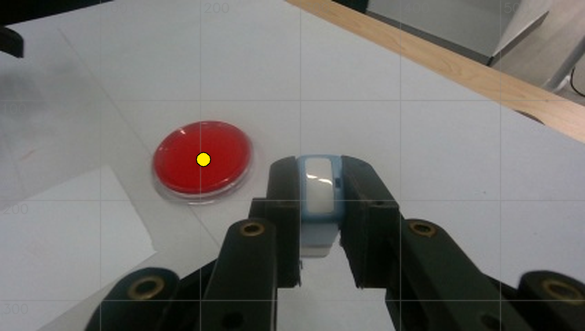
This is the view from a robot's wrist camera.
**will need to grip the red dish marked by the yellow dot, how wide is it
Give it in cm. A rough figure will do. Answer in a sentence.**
Measured across, the red dish marked by the yellow dot comes to 7 cm.

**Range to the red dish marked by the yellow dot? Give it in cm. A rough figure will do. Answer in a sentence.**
The red dish marked by the yellow dot is at a depth of 23 cm.

